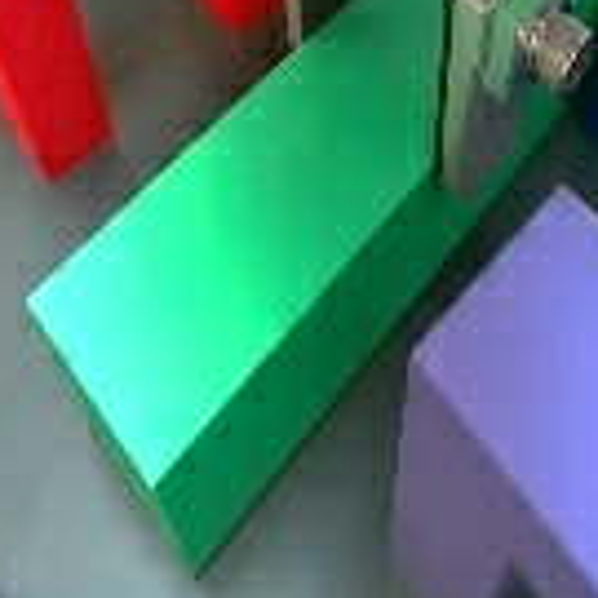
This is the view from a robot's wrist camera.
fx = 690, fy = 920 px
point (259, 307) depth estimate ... 5.1 inches
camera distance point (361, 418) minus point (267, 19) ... -2.0 inches
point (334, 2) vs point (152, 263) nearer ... Point (152, 263)
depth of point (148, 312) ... 5.2 inches
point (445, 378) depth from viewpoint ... 3.3 inches
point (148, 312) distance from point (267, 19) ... 3.9 inches
